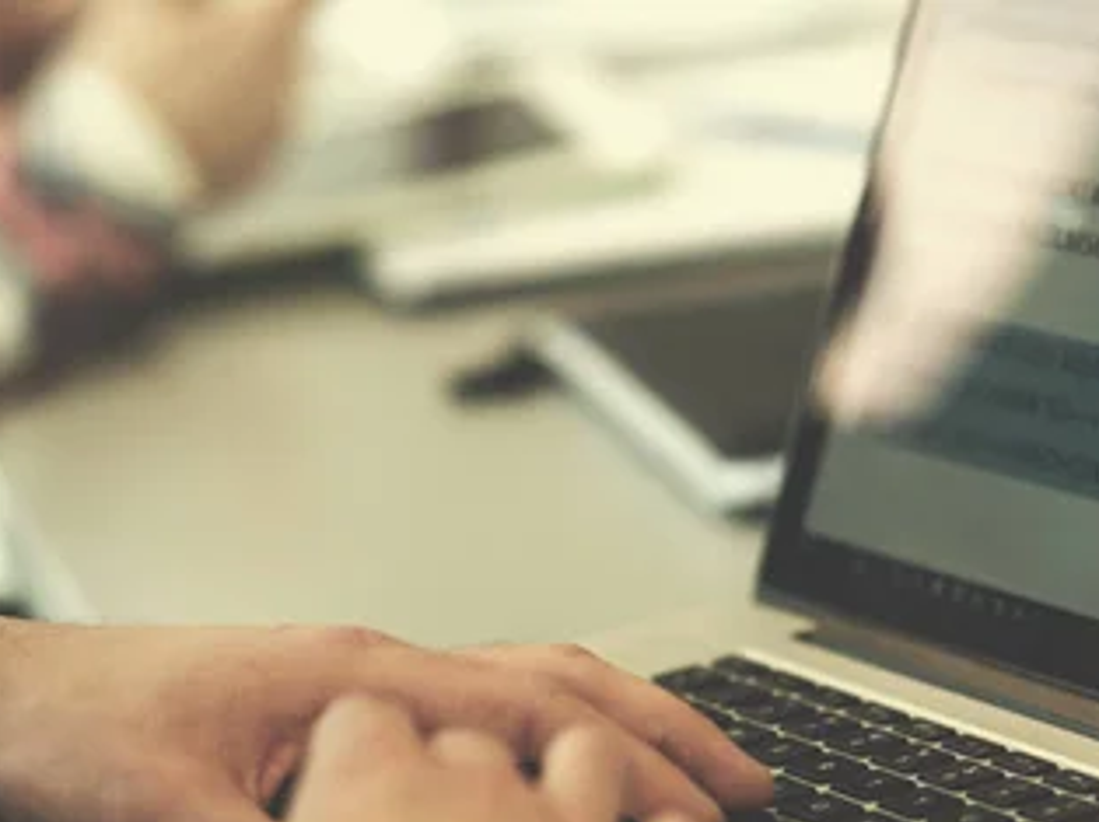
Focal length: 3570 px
depth of the tablet at (442, 166):
1.57 m
